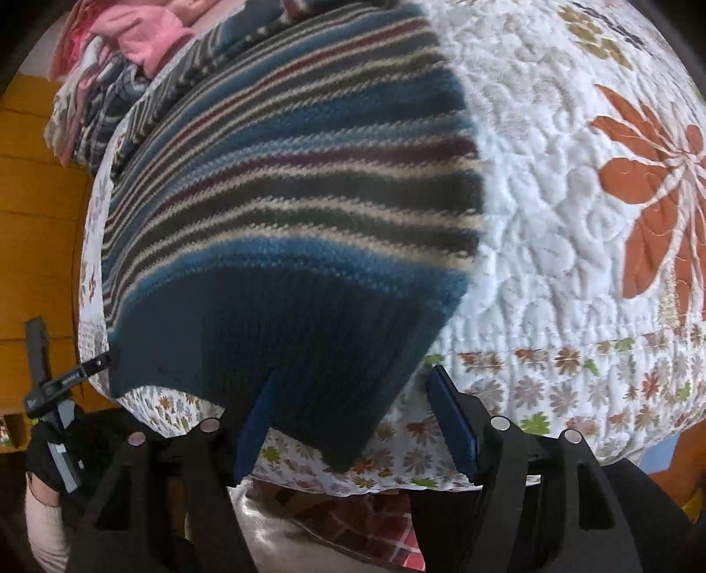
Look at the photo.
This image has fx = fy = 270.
### From the viewpoint of this shot, is point (427,328) under 60 mm away? (Y/N)
N.

### I want to know how far point (391,401) is from the bedspread at (552,221).
Around 112 mm.

### So how far away from us is the bedspread at (552,221) in this picture?
Around 95 mm.

### Which is nearest the camera out of point (245,253) and point (391,401)?
Point (391,401).

### Range to point (242,379)?
Around 151 mm.

### is point (392,188) closer than 60 mm to the camera
(Y/N)
N.

